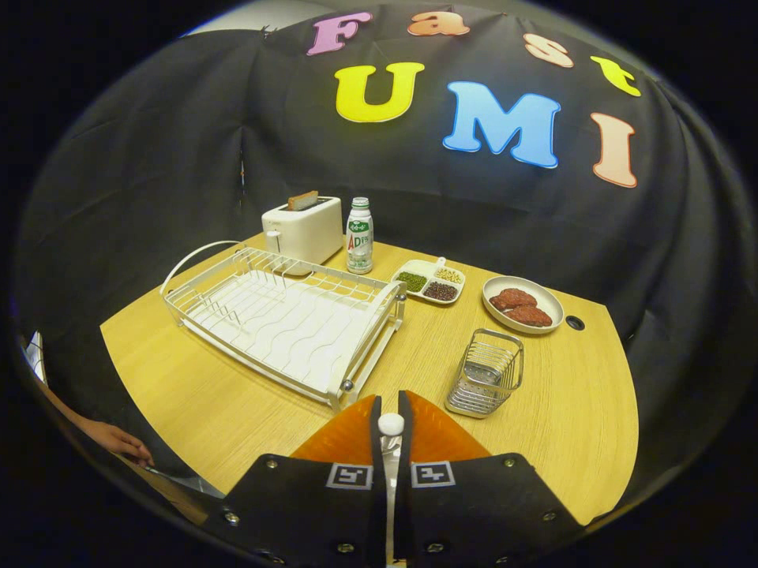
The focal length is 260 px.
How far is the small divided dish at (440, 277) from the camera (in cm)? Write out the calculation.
True size ~ 15.9 cm
Edges: (399, 268), (463, 287)
Size in pixels = sqrt((463 - 399)**2 + (287 - 268)**2) = 67 px
Depth = focal length * true size / size in pixels = 260 * 15.9 / 67 = 61.7 cm
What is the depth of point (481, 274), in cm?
65.5
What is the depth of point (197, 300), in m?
0.432
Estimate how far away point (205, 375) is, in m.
0.313
